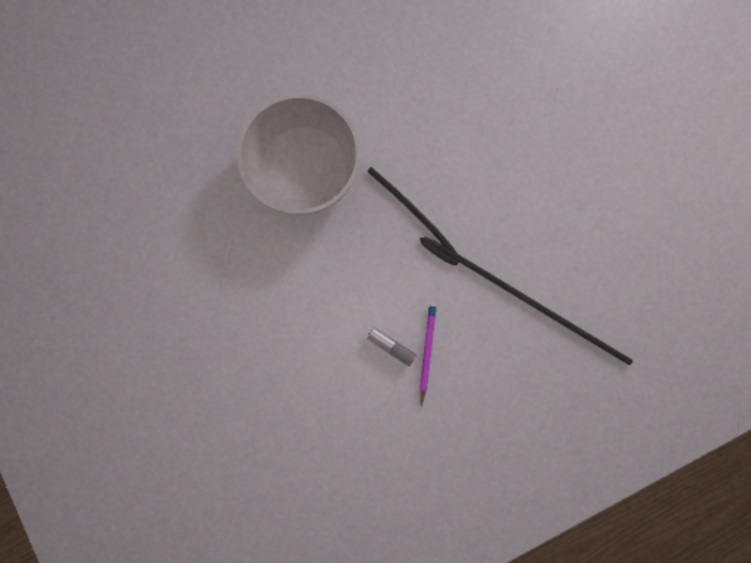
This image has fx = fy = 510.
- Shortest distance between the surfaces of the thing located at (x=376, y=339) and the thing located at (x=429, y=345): 0.007 metres
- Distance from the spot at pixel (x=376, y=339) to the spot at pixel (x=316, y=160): 0.192 metres
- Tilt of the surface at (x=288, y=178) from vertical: 90°
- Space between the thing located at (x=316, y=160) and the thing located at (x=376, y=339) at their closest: 0.124 metres
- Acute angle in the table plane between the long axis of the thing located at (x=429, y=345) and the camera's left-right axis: 83°
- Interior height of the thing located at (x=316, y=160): 0.044 metres
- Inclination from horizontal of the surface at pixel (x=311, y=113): 75°
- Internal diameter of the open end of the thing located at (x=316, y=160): 0.108 metres
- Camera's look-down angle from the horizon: 85°
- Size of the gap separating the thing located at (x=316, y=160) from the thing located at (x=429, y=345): 0.137 metres
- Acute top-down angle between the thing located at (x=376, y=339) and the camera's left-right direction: 33°
